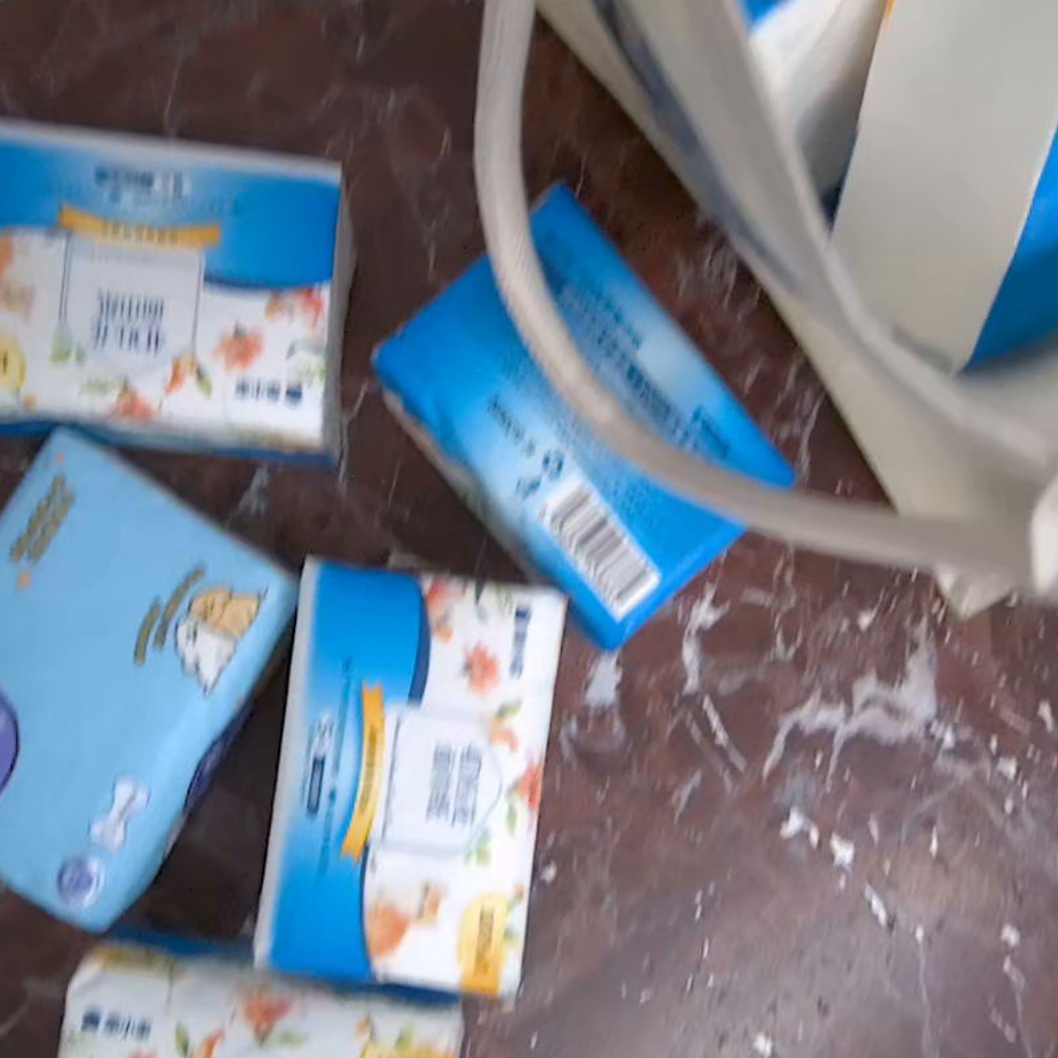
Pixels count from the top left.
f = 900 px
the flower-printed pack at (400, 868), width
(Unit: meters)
0.088 m
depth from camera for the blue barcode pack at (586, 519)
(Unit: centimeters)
31.0 cm
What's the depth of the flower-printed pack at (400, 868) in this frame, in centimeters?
29.9 cm
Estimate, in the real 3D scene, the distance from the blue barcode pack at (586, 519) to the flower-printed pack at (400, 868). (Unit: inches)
5.0 in
